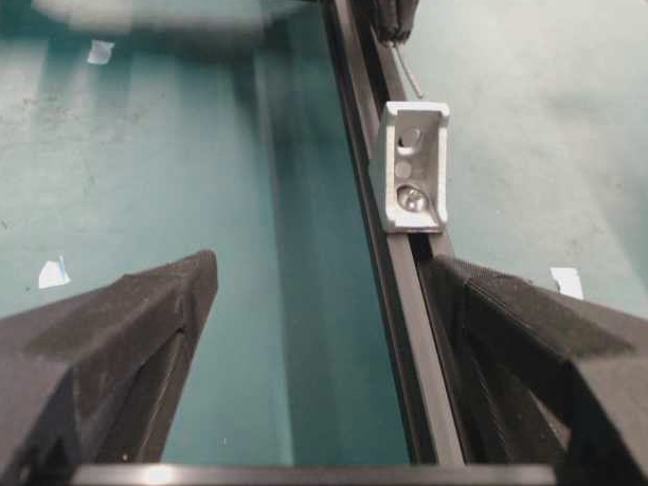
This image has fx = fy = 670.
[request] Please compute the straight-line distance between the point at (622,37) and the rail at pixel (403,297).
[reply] 27.2 cm
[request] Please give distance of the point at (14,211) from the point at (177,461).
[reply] 10.8 cm
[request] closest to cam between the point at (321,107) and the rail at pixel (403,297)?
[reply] The rail at pixel (403,297)
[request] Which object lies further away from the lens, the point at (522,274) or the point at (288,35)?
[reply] The point at (288,35)
